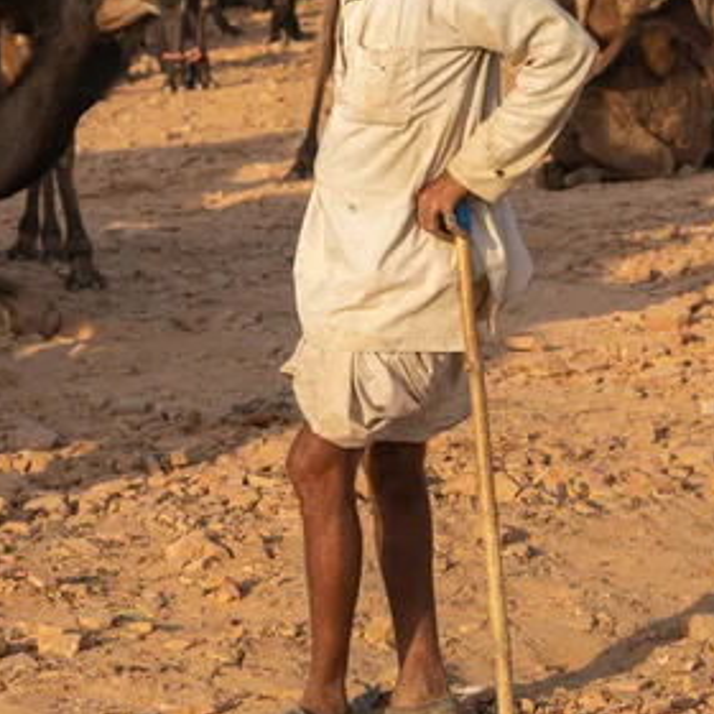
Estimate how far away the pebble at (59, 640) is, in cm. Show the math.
Edge pixels: (34, 640), (84, 644)
Physical span: about 11.4 cm
Span in pixels = sqrt((84 - 34)^2 + (644 - 640)^2) = 50 px
Focal length: about 2450 px
Distance from the camera = focal length * physical span / span in pixels = 2450 * 11.4 / 50 = 558.6 cm
